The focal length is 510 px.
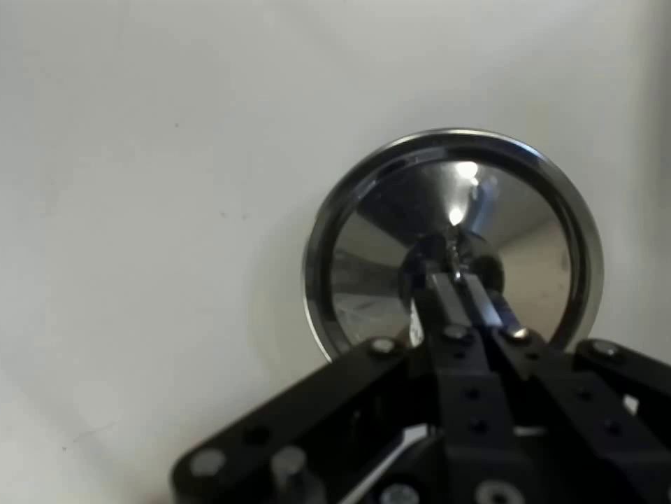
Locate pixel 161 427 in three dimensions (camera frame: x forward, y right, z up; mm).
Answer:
(233, -78, -78)

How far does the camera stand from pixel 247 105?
8.40 inches

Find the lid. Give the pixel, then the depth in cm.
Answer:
(393, 211), 18.3 cm

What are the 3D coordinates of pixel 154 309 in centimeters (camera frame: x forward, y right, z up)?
(22.9, -7.9, -2.5)

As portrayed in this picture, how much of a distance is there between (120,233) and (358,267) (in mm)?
111

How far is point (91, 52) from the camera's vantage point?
0.23 m

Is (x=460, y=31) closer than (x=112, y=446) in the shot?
Yes

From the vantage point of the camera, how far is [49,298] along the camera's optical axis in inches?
9.43

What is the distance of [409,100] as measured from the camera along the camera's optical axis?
0.655 ft

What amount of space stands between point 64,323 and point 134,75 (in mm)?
115

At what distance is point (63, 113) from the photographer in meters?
0.23

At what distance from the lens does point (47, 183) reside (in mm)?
235

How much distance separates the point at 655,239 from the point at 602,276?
25 mm

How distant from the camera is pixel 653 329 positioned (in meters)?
0.18

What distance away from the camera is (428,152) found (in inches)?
6.96

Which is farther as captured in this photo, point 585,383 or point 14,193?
point 14,193

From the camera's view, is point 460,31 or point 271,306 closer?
point 460,31

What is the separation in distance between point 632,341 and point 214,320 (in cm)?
16.6
